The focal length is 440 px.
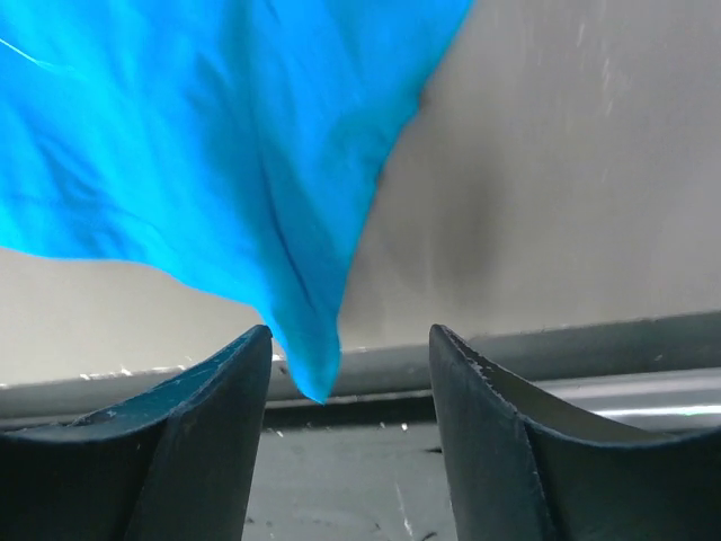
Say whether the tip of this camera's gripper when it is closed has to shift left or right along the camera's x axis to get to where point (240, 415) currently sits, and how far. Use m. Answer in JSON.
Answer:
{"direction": "left", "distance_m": 0.025}

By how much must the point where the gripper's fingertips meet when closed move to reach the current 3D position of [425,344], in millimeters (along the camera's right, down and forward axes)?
(29, 7, 23)

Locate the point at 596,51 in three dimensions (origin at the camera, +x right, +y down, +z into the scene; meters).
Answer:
(0.063, -0.059, 0.116)

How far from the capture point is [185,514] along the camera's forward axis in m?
0.074

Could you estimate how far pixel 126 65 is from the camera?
13.1 centimetres

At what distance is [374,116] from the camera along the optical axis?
132 millimetres

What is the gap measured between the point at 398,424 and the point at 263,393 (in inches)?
3.18

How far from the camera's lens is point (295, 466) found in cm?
21.9

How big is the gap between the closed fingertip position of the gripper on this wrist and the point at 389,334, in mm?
28

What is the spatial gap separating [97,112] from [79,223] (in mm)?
42

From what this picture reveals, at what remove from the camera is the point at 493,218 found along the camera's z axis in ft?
0.468

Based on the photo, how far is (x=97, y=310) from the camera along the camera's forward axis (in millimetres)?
198

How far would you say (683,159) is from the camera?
124 millimetres

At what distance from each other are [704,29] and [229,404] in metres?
0.146

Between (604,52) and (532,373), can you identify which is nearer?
(604,52)

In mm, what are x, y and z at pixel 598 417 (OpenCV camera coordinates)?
(42, 25, 77)

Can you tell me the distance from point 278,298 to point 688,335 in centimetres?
14.1

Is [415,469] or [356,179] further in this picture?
[415,469]

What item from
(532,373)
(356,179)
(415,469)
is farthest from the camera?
(415,469)

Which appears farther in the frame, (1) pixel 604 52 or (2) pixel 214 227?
(2) pixel 214 227

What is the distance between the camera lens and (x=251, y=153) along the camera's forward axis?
0.447 feet

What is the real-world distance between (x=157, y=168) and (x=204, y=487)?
10.4 cm

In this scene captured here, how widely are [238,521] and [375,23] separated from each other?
13.4cm

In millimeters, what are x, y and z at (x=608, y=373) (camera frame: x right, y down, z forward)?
(94, 37, 165)

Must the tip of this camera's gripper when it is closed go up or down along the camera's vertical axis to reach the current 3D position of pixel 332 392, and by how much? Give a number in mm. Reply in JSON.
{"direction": "down", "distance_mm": 33}

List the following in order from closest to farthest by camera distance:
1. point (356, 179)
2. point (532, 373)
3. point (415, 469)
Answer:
1. point (356, 179)
2. point (532, 373)
3. point (415, 469)

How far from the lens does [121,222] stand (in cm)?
16.3
